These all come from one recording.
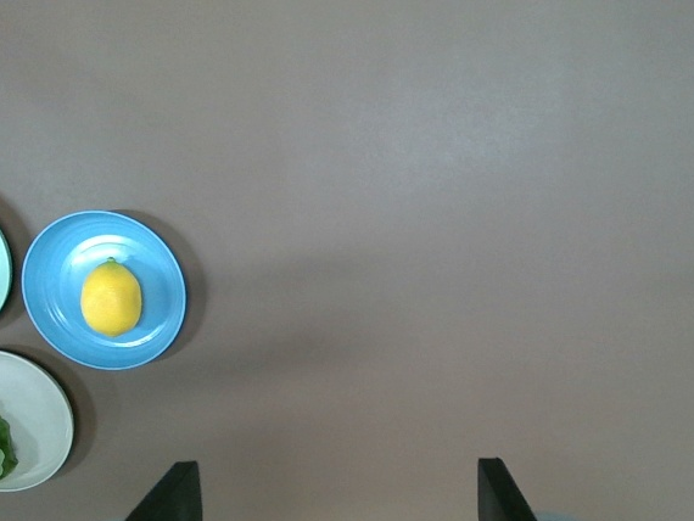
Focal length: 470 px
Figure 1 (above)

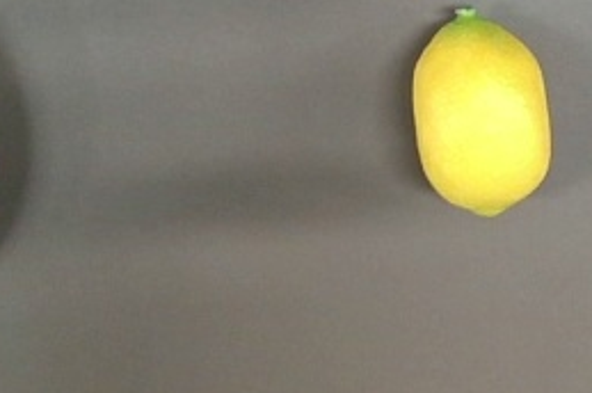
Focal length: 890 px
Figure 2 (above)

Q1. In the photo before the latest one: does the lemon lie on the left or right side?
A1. left

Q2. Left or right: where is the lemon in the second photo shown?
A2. right

